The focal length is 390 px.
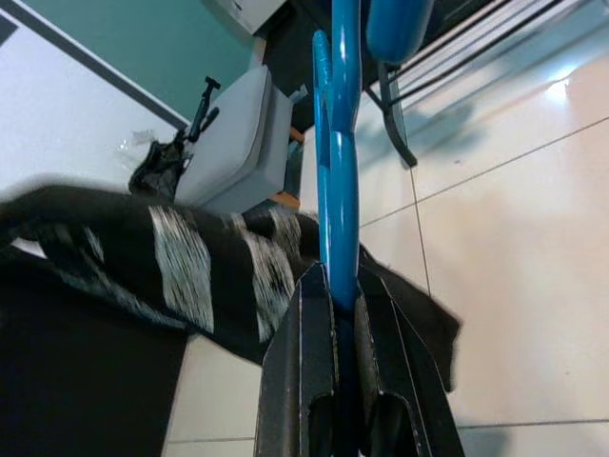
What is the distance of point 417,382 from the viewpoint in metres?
0.067

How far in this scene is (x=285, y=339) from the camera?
0.075 m

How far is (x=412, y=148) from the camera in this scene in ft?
3.508

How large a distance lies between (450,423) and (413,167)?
1.019 m

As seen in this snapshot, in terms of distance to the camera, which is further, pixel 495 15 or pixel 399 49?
pixel 495 15

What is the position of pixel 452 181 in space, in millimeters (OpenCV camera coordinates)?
(342, -95, 917)

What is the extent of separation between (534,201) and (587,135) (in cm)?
15.9

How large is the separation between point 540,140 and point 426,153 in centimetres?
27.5

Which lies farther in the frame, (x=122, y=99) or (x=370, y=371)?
(x=122, y=99)

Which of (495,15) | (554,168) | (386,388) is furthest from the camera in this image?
(495,15)

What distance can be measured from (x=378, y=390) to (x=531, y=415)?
69.1 centimetres

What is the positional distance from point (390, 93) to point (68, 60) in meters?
1.123

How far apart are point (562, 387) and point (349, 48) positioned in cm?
69.8

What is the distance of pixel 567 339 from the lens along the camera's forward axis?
61.5 centimetres

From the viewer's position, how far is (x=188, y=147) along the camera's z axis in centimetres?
134.6

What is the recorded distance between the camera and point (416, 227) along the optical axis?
3.052 feet

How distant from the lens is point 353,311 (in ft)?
0.275

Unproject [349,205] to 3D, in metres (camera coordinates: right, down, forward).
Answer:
(0.009, -0.003, 0.083)

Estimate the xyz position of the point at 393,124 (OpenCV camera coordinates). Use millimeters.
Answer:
(221, -255, 1009)

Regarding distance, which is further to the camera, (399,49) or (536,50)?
(536,50)

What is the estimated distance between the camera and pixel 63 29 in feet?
4.440

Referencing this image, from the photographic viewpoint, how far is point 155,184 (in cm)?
127.1

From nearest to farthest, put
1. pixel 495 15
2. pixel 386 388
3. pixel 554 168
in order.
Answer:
pixel 386 388
pixel 554 168
pixel 495 15
